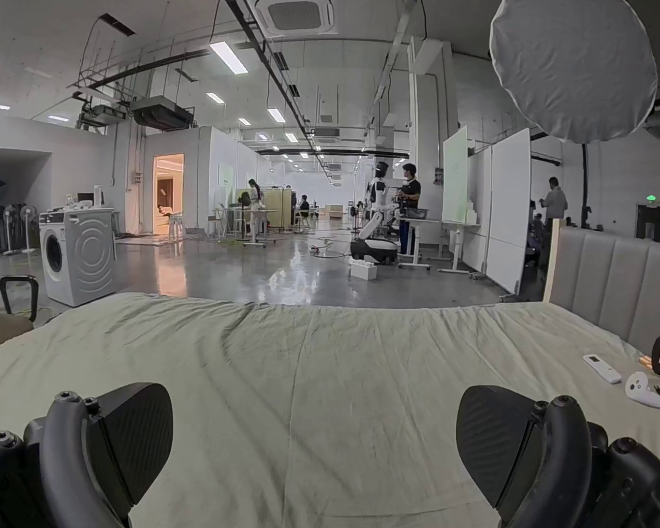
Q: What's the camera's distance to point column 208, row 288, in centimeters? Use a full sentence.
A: The distance from the camera to point column 208, row 288 is 282.9 cm.
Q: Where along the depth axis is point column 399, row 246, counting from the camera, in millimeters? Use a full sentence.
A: Point column 399, row 246 appears at a camera distance of 4650 mm.
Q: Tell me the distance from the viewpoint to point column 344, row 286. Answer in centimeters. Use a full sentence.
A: From the lens, point column 344, row 286 is about 308.2 cm away.
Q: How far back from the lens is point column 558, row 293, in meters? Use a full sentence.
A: The camera sees point column 558, row 293 at a depth of 0.953 m.
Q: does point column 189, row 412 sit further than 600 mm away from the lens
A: no
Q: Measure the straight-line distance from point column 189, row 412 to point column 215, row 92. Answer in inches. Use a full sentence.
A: The distance of point column 189, row 412 from point column 215, row 92 is about 325.8 in.
